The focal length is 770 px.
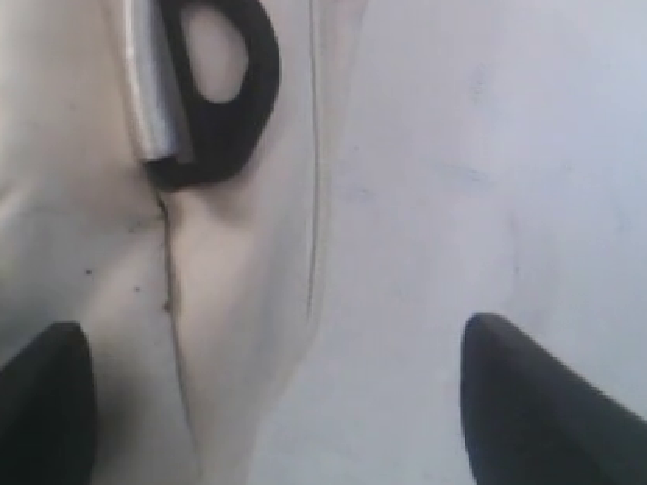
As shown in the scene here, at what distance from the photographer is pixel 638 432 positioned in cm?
8.9

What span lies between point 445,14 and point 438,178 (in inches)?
3.49

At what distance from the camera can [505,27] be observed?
412 millimetres

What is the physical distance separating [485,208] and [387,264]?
0.06 m

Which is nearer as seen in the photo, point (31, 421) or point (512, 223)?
point (31, 421)

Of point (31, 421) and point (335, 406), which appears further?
point (335, 406)

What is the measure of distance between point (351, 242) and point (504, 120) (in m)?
0.11

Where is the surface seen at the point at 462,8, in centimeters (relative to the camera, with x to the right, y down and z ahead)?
(7.3, -12.3, 40.4)

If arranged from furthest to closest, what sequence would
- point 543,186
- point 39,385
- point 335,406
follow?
point 543,186 → point 335,406 → point 39,385

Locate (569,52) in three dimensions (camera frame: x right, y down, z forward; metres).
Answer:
(0.134, -0.104, 0.425)

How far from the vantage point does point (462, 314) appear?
37.7 cm

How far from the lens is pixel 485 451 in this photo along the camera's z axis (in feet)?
0.39

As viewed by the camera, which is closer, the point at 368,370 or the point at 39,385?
the point at 39,385

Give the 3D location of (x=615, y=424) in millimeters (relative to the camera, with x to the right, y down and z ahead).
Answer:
(32, 20, 90)

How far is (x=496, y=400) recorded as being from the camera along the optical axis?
0.11m

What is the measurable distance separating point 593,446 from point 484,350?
0.03 m

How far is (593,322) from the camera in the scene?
1.323 ft

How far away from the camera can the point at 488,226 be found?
1.279 feet

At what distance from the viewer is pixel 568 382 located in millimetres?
100

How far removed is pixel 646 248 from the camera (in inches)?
16.62

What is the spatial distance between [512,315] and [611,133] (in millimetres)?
121

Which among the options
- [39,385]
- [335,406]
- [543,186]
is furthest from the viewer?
[543,186]

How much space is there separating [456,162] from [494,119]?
3.5 cm
